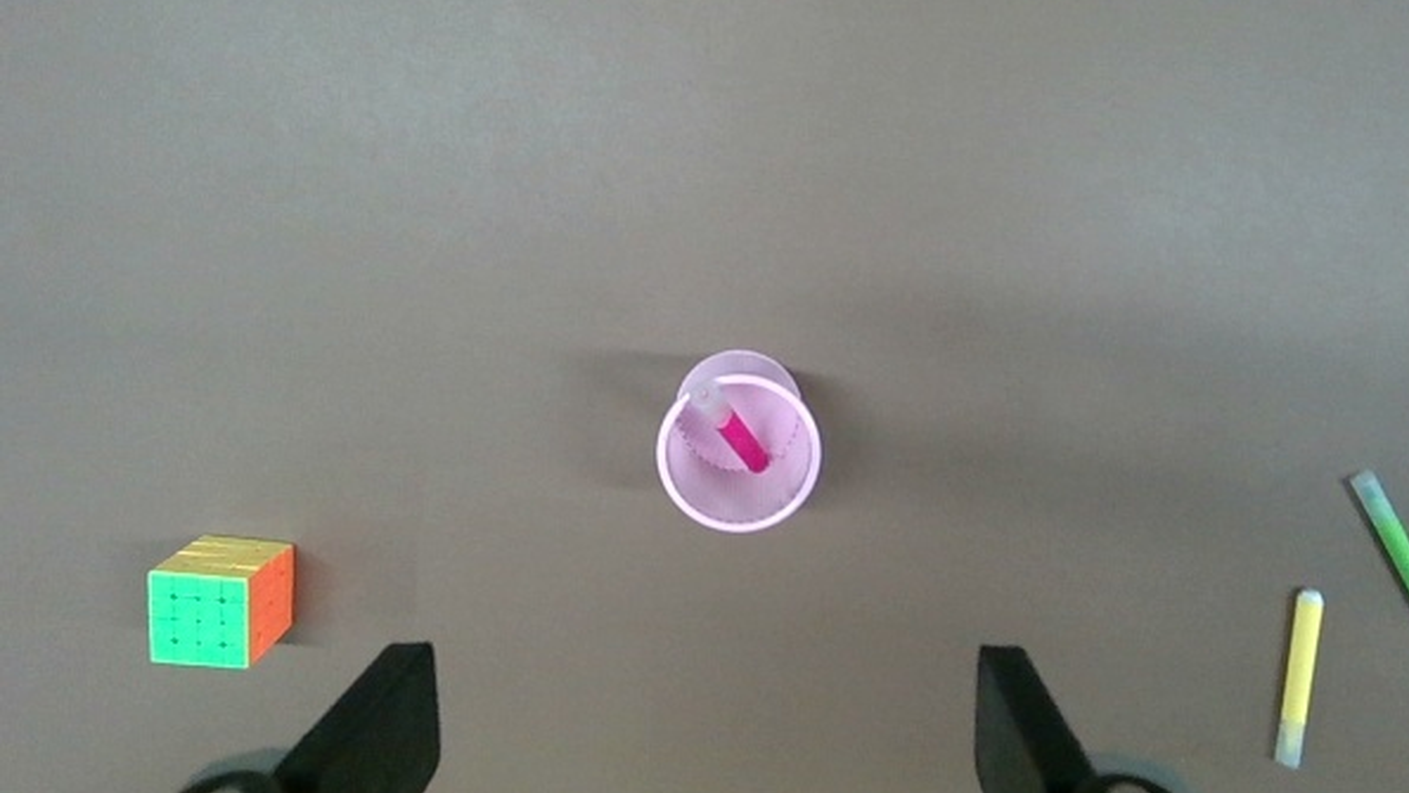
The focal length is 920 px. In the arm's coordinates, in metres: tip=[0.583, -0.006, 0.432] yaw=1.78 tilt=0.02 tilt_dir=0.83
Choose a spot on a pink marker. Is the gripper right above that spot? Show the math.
Pink marker: pixel (706, 398)
Spot straight below the gripper: (739, 380)
Offset right in the picture ≈ -0.016 m
Offset up in the picture ≈ 0.005 m
Picture right, in the arm's axes = (cos(yaw), sin(yaw)) = (cos(1.78), sin(1.78)) = (-0.208, 0.978)
Picture up, in the arm's axes = (-sin(yaw), cos(yaw)) = (-0.978, -0.208)
Move = offset right * picture right + offset up * picture up = -0.016 * (-0.208, 0.978) + 0.005 * (-0.978, -0.208) = (-0.002, -0.017) m
New position = tip + move = (0.583, -0.006) + (-0.002, -0.017) = (0.581, -0.023) m
Distance to move = sqrt((-0.002)^2 + (-0.017)^2) = 0.017 m
Lined up (within 0.02 m)? 0.017 < 0.02, so yes
